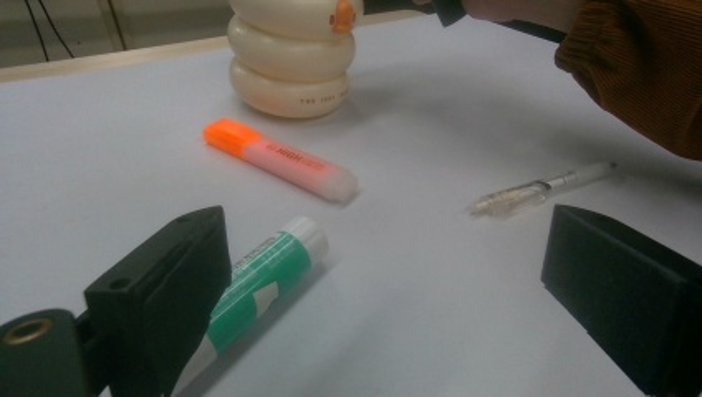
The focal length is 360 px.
[request] Judging from the image, how far is the green-and-white glue stick near (269, 270) from the orange highlighter near (305, 169)? Reply in plain English.
[reply] Roughly 8.9 cm.
[request] The orange highlighter near (305, 169): how wide? Reply in plain English.
[reply] About 2.2 cm, judging by the image.
[request] how far away is the pen near (499, 204) from the camera in this shot
Reply in plain English.
[reply] Estimated at 23.6 cm.
